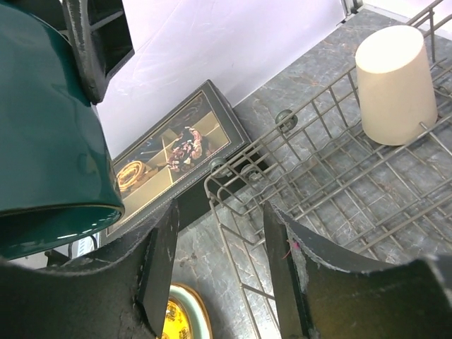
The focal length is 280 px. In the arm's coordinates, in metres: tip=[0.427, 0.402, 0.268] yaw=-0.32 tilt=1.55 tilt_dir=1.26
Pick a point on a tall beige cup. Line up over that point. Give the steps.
Tall beige cup: pixel (395, 83)
Going straight down, the gripper lands at: (333, 304)
Error right in the image: about 0.136 m
Error up in the image: about 0.166 m
Image right, in the arm's axes = (cos(yaw), sin(yaw)) = (cos(-0.32), sin(-0.32)) = (0.949, -0.315)
Image up, in the arm's axes = (-sin(yaw), cos(yaw)) = (0.315, 0.949)
Move = error right * image right + error up * image up = 0.136 * (0.949, -0.315) + 0.166 * (0.315, 0.949) = (0.181, 0.115) m
Goal = tip + move = (0.427, 0.402) + (0.181, 0.115) = (0.608, 0.517) m
Length of the move = sqrt(0.181^2 + 0.115^2) = 0.214 m
Lined up to begin with (within 0.02 m)? 0.214 >= 0.02, so no
